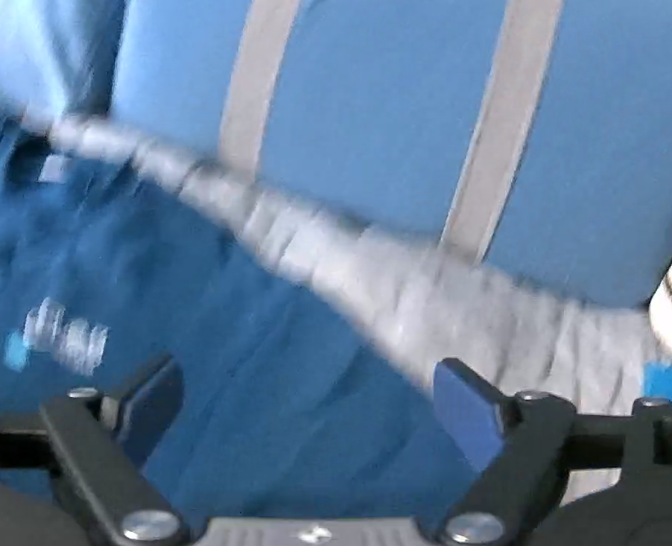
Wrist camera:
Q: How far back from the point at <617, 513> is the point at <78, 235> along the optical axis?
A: 35.9 cm farther.
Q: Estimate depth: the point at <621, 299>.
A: It's about 44.1 cm away.
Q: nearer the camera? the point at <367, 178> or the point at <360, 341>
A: The point at <360, 341> is closer.
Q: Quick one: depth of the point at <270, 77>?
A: It's roughly 46.6 cm from the lens.
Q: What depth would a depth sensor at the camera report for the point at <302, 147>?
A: Depth: 47.9 cm.
